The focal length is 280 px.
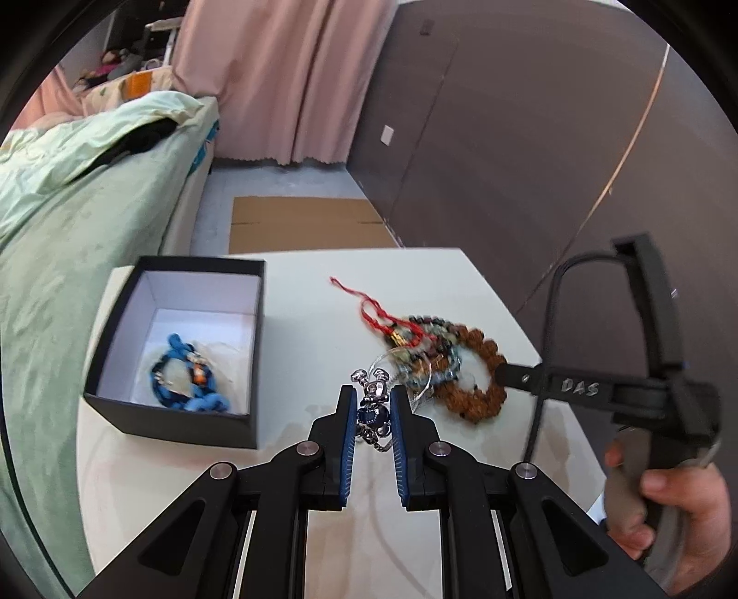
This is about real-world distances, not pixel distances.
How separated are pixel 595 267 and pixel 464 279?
395mm

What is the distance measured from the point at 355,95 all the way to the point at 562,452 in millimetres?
1700

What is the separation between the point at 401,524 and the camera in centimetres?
15.0

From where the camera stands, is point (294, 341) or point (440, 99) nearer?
point (294, 341)

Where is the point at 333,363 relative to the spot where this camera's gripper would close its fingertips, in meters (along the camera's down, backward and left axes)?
(-0.001, -0.089, 0.029)

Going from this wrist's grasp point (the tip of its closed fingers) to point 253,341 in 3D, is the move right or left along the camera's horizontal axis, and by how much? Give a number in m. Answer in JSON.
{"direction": "left", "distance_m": 0.064}

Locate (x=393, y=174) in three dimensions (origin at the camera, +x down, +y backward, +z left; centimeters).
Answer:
(-65.8, -115.8, -9.8)

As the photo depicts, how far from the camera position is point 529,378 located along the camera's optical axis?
0.175 meters

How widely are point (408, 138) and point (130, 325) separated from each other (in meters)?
1.206

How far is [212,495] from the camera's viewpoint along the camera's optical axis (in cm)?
5.3

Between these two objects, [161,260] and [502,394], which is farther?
[502,394]

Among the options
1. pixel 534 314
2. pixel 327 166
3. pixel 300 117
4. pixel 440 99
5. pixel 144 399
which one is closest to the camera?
pixel 144 399

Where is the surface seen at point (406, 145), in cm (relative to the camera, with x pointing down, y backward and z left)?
(-74.3, -103.4, -14.8)

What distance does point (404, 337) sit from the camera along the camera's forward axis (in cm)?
24.0

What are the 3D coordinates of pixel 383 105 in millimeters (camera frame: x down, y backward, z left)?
(-1089, -1138, -63)

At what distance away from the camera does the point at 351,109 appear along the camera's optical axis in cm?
125.7

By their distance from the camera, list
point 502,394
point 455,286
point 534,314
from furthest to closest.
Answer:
point 534,314 > point 455,286 > point 502,394

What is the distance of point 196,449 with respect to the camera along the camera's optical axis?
144 mm

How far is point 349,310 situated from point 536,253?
0.577 metres

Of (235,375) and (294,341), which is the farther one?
(294,341)

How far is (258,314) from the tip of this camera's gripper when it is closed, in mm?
88

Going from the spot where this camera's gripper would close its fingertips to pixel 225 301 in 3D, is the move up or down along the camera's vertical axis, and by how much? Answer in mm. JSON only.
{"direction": "up", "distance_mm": 50}

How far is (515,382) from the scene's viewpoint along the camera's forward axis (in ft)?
0.614

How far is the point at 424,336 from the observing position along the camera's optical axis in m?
0.237

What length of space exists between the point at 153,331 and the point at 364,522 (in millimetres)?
214

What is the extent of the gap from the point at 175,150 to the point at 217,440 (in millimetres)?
675

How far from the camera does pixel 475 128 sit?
698 millimetres
